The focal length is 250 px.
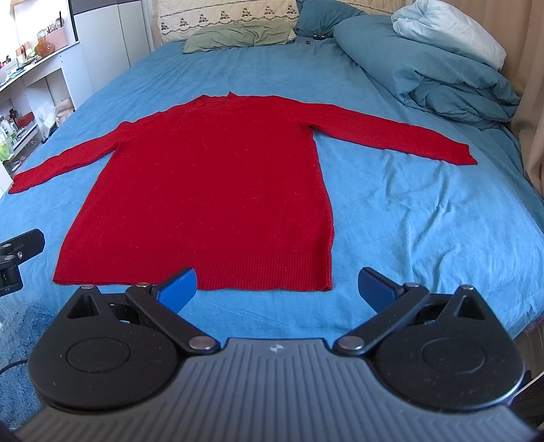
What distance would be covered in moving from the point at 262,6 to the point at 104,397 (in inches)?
74.92

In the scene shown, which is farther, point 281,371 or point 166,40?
point 166,40

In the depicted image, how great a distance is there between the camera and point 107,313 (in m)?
0.065

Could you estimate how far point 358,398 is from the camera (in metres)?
0.042

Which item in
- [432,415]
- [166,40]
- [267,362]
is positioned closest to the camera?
[432,415]

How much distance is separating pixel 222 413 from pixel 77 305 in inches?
2.75

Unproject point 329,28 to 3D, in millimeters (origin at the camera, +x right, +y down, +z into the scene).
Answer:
(340, -1284, 1279)

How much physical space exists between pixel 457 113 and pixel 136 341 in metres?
0.855

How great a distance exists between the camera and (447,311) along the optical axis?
67 mm

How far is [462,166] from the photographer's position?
47.6 cm

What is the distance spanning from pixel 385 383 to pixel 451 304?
0.044 metres

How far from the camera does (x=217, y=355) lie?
5.6 cm

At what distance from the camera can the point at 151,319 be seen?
0.224 feet

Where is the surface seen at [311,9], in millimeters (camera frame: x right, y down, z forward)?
(223, -1416, 1224)

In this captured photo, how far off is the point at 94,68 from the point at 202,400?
1550 millimetres

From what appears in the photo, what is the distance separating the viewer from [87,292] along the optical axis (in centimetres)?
7.5

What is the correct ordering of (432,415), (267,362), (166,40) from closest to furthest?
(432,415) < (267,362) < (166,40)

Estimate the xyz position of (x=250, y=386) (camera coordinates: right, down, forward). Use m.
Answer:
(-0.006, 0.035, 0.047)

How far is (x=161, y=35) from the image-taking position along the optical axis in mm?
1312

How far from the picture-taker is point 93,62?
87.9cm

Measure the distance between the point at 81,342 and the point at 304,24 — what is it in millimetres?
1855

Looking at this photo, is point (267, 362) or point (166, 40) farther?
point (166, 40)

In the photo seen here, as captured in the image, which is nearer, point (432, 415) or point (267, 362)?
point (432, 415)
